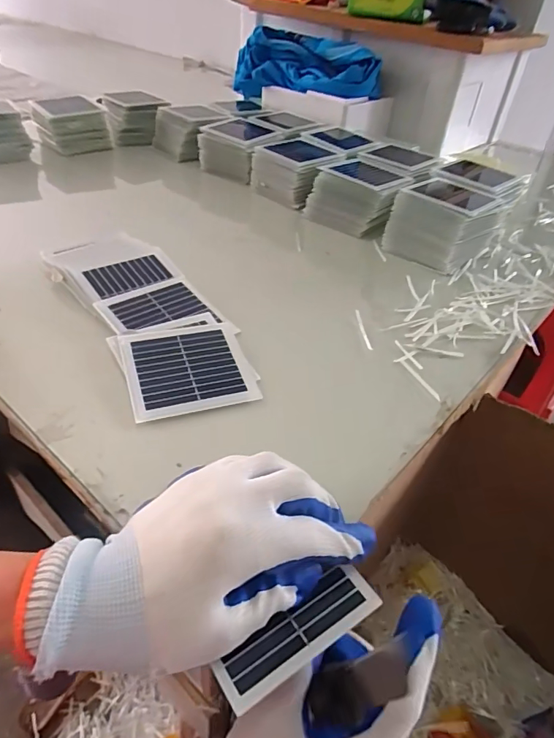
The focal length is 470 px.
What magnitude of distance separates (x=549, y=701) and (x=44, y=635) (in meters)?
1.076

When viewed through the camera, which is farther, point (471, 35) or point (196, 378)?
point (471, 35)

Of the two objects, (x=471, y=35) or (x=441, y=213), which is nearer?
(x=441, y=213)

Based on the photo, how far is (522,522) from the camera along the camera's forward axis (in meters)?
0.916

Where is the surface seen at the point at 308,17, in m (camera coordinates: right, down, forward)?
(0.060, -0.676, 0.901)

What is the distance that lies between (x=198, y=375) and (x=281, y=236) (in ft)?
1.281

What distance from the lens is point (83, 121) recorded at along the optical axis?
2.534ft

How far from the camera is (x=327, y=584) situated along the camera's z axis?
25.6 centimetres

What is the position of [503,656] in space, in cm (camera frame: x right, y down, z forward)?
(45.0, 57.1, 93.1)

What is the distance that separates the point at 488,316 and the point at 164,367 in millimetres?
332

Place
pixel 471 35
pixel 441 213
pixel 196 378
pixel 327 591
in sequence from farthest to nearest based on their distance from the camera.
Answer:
pixel 471 35 > pixel 441 213 > pixel 196 378 > pixel 327 591

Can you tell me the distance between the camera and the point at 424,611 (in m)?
0.241

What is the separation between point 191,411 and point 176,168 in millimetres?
632

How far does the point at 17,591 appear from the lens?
207 millimetres

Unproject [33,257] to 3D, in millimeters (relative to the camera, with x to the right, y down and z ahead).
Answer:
(-405, -185, 780)

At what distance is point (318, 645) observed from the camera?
231 millimetres

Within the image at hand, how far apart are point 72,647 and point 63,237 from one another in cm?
75.9

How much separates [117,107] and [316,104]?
348mm

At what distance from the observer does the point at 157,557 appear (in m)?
0.213

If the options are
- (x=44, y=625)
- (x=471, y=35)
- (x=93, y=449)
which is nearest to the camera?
(x=44, y=625)

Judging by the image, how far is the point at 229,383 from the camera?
14.53 inches

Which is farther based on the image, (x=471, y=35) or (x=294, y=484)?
(x=471, y=35)

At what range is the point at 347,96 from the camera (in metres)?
0.818
